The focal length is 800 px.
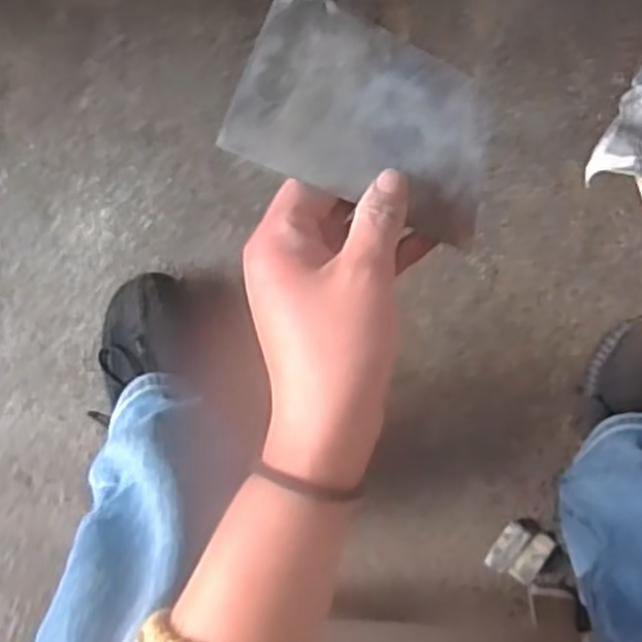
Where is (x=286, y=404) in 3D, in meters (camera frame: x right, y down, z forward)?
(-0.012, 0.031, 0.317)

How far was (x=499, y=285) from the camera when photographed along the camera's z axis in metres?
0.807

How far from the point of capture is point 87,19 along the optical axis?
2.492ft

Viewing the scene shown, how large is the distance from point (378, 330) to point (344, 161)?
8.0 cm

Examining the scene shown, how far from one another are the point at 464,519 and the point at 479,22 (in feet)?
1.656

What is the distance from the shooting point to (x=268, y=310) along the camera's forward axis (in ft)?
1.065

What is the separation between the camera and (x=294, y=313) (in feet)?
1.037

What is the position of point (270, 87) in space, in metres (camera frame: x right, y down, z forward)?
(-0.020, -0.097, 0.325)

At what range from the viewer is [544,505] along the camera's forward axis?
0.845 m

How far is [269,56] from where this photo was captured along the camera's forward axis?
0.321 m

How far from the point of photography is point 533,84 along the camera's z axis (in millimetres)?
777

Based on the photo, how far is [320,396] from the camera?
1.012 feet

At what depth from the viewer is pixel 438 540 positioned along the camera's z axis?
84.9cm

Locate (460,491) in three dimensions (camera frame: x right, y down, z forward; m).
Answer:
(0.148, 0.175, 0.839)

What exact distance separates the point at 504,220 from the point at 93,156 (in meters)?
0.412
